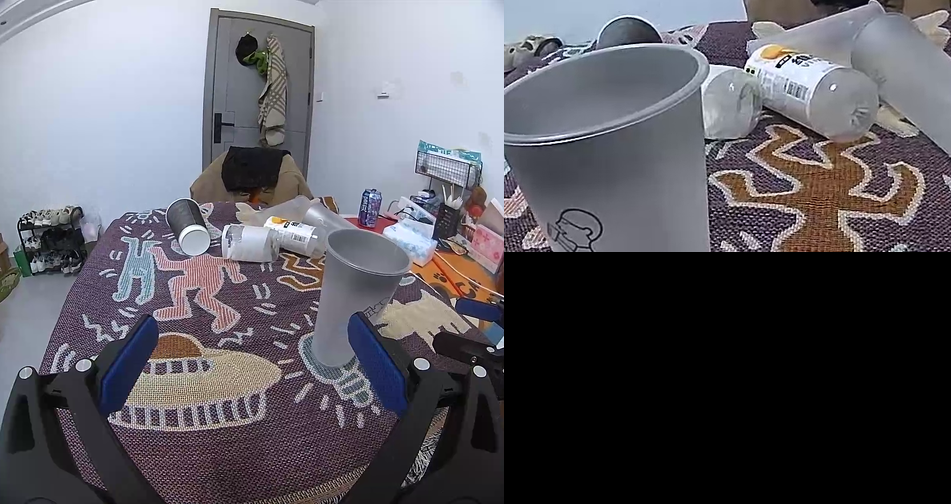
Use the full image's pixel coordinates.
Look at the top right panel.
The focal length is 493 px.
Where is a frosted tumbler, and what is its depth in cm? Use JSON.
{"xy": [942, 94], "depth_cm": 35.0}
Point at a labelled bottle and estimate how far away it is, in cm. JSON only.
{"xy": [814, 94], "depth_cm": 38.9}
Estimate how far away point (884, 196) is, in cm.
33.4
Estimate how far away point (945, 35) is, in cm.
52.7
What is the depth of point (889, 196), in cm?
33.3
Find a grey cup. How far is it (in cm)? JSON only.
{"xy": [624, 206], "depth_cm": 16.4}
